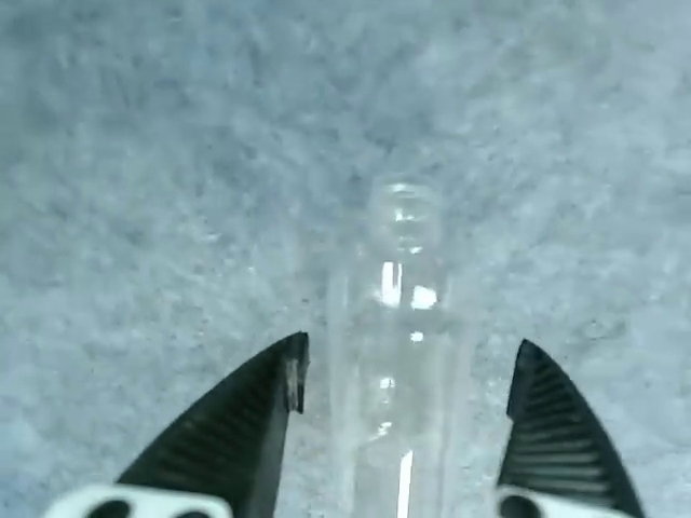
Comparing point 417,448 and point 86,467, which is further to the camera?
point 86,467

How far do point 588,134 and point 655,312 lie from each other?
6.3 centimetres

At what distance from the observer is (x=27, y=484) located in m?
0.22

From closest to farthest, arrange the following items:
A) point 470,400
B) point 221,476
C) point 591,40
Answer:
point 221,476, point 591,40, point 470,400

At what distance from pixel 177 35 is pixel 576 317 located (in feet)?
0.47

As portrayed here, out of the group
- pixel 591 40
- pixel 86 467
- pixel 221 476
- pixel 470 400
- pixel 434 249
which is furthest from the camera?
pixel 86 467

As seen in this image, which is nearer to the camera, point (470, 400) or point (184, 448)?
point (184, 448)

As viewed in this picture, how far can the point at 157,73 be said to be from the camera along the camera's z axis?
133 millimetres

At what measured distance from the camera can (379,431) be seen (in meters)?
0.18

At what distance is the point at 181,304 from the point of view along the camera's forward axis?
16.7 cm

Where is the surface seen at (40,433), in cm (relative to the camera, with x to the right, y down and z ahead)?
(-13.2, 7.3, 20.3)

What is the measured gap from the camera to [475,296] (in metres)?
0.16

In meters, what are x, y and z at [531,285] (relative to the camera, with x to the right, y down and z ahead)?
(0.055, 0.008, 0.152)

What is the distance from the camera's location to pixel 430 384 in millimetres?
169

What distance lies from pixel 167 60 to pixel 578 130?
11.1 cm

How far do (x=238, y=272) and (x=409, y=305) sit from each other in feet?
0.19

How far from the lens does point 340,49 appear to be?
12.6cm

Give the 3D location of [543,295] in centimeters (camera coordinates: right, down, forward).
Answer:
(5.9, 1.1, 15.4)

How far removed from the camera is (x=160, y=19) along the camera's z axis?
12.7 cm

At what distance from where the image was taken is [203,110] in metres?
0.14

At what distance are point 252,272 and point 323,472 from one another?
0.307 ft
